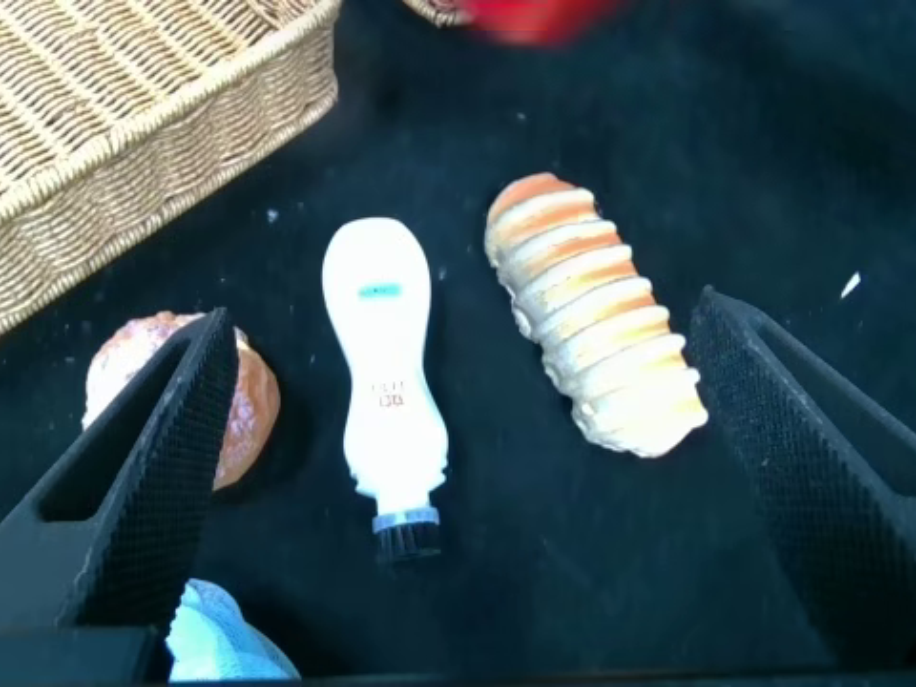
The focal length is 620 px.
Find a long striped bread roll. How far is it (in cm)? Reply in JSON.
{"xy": [588, 313], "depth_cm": 27.4}
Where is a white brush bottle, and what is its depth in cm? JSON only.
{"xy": [376, 270], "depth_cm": 27.2}
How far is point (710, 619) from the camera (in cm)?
26.0
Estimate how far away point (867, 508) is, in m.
0.074
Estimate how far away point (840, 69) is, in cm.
41.2
